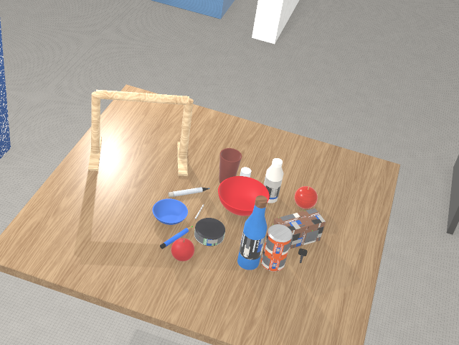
The spot at <98, 138> and the bowl at <241, 194>: distance?
A. 0.31 metres
B. 0.47 metres
B
nearer the camera? the marker at <175, 237> or the spot at <118, 105>
A. the marker at <175, 237>
B. the spot at <118, 105>
A
Roughly how far is the marker at <175, 237> from the spot at <169, 8> in the actual scene?
A. 3.17 metres
B. 1.08 metres
C. 5.43 metres
D. 1.85 metres
A
Depth estimate for the bottle at <274, 180>, please.
A. 1.41 metres
B. 2.10 metres
B
Can you see whether the spot at <356, 219> or the spot at <71, 46> is farther from the camera?
A. the spot at <356, 219>
B. the spot at <71, 46>
B
Camera-to-bowl at <241, 194> range?
A. 2.16 metres
B. 5.86 metres
C. 3.55 metres
A
For the spot at <169, 8> and the spot at <86, 105>, which is farther from the camera?
A. the spot at <169, 8>
B. the spot at <86, 105>
A
At what distance from the camera does the spot at <55, 305> appear?
A. 1.57 metres
B. 2.83 metres
B
